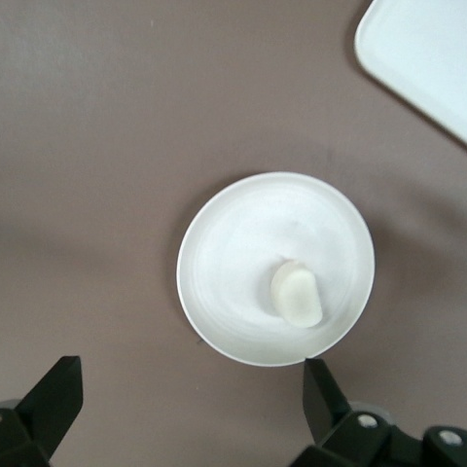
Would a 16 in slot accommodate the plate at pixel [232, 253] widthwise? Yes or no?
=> yes
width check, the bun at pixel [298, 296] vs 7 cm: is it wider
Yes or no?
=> no
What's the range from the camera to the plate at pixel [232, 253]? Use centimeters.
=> 38.7 cm
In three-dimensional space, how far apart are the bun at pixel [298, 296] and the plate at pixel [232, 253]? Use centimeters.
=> 7.8 cm
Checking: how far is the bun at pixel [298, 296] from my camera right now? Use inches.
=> 14.4 in
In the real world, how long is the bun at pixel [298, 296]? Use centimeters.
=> 6.7 cm
